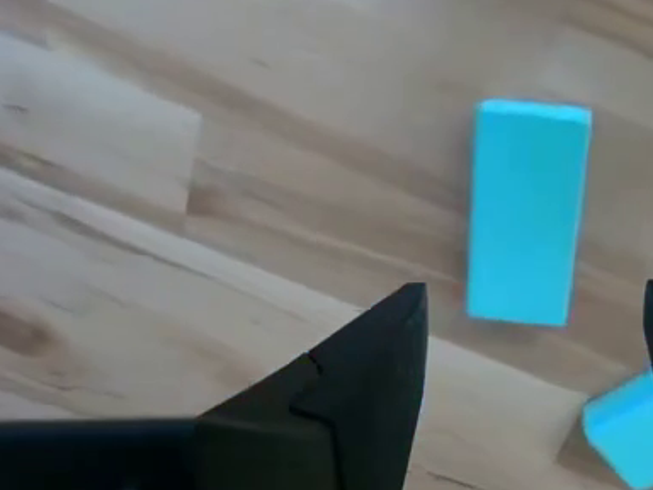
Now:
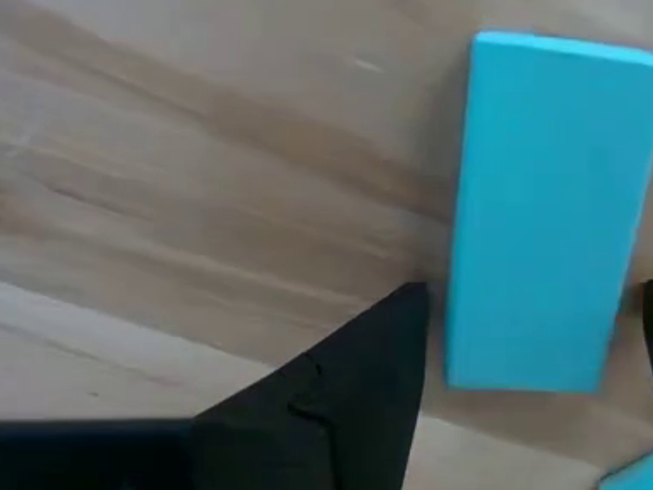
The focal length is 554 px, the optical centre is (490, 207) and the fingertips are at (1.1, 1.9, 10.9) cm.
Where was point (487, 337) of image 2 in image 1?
[487, 283]
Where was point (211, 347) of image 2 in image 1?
[324, 294]
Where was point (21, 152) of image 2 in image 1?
[231, 173]
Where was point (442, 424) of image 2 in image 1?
[465, 352]
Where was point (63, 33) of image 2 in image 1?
[258, 106]
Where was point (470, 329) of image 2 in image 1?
[476, 277]
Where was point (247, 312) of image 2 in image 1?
[346, 271]
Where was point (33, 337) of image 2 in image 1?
[227, 285]
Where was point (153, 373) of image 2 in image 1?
[291, 311]
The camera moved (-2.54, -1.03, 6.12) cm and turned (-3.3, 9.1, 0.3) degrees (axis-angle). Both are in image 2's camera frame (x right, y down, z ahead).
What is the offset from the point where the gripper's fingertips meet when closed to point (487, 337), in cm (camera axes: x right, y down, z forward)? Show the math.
Match in image 1: (487, 283)
Lens distortion: small
Without the rotation = (487, 283) rotated by (3.3, -9.1, -0.3) degrees = (399, 252)
Shift in x = 399 − 487 = -88 px
Pixels from centre = 399 − 490 = -91 px
Depth = (focal length × move right − pixels from centre × move ahead) ÷ shift = (554 × (-2.54) − (-91) × 6.12) ÷ (-88) = (-1407.16 − (-556.92)) ÷ (-88) = -850.24 ÷ (-88) = 9.7 cm
Right of the camera = (x − centre x) × depth ÷ focal length = (487 − 490) × 9.7 ÷ 554 = -0.1 cm
Down from the camera = (y − centre y) × depth ÷ focal length = (337 − 207) × 9.7 ÷ 554 = 2.3 cm
From the fingertips = (right, down, depth) − fingertips = (-0.1, 2.3, 9.7) − (1.1, 1.9, 10.9) = (-1.2, 0.4, -1.2) cm
Would closing now pinch that exact spot? yes
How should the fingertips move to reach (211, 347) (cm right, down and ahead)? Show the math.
Match in image 1: (324, 294)
Lens distortion: small
Without the rotation = (324, 294) rotated by (3.3, -9.1, -0.3) degrees = (225, 267)
Shift in y = 267 − 347 = -80 px
Pixels from centre = 267 − 207 = 60 px
Depth = (focal length × move down − pixels from centre × move ahead) ÷ shift = (554 × (-1.03) − 60 × 6.12) ÷ (-80) = (-570.62 − 367.2) ÷ (-80) = -937.82 ÷ (-80) = 11.7 cm
Right of the camera = (x − centre x) × depth ÷ focal length = (211 − 490) × 11.7 ÷ 554 = -5.9 cm
Down from the camera = (y − centre y) × depth ÷ focal length = (347 − 207) × 11.7 ÷ 554 = 3.0 cm
From the fingertips = (right, down, depth) − fingertips = (-5.9, 3.0, 11.7) − (1.1, 1.9, 10.9) = (-7.0, 1.1, 0.8) cm
Would closing now pinch that exact spot? no
